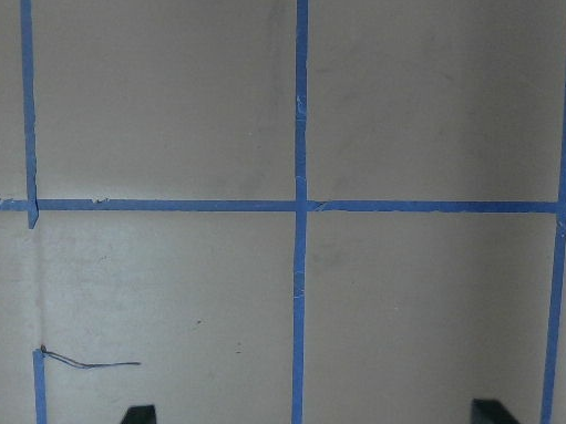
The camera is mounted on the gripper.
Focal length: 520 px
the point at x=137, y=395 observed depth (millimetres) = 487
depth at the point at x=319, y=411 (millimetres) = 489
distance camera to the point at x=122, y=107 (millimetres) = 462
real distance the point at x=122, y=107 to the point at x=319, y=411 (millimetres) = 337
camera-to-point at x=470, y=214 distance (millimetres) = 474
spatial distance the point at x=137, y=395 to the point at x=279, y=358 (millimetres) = 141
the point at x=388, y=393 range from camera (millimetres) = 488
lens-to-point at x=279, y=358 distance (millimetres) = 484
